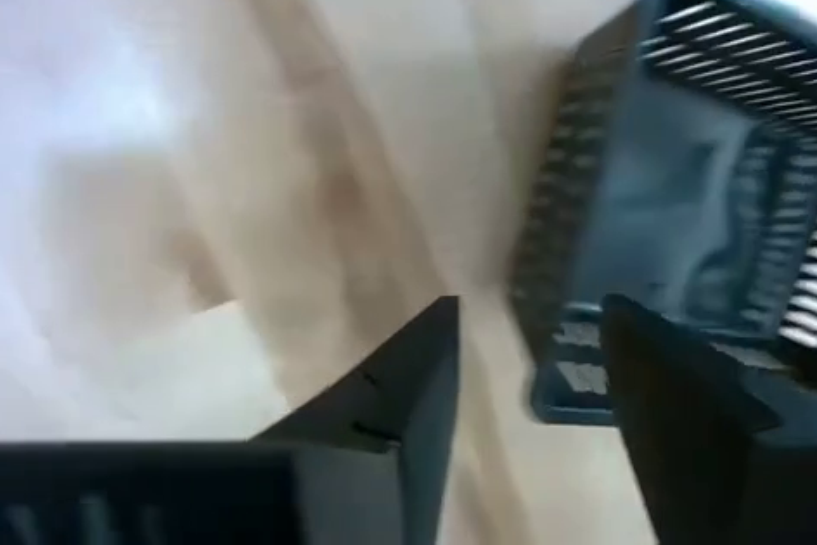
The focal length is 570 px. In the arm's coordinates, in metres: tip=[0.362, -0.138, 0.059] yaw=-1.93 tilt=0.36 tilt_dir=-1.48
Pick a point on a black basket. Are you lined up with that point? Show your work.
Black basket: at (755, 234)
Spot straight below the gripper: (446, 251)
Gap right in the image ≈ 0.123 m
Gap up in the image ≈ -0.003 m
Image right, in the arm's axes = (cos(yaw), sin(yaw)) = (cos(-1.93), sin(-1.93)) = (-0.352, -0.936)
Image up, in the arm's axes = (-sin(yaw), cos(yaw)) = (0.936, -0.352)
Move = gap right · image right + gap up · image up = 0.123 · (-0.352, -0.936) + (-0.003) · (0.936, -0.352) = (-0.046, -0.114) m
Goal = tip + move = (0.362, -0.138) + (-0.046, -0.114) = (0.316, -0.252) m
Distance to move = √((-0.046)² + (-0.114)²) = 0.123 m
Lined up (within 0.02 m)? 0.123 ≥ 0.02, so no
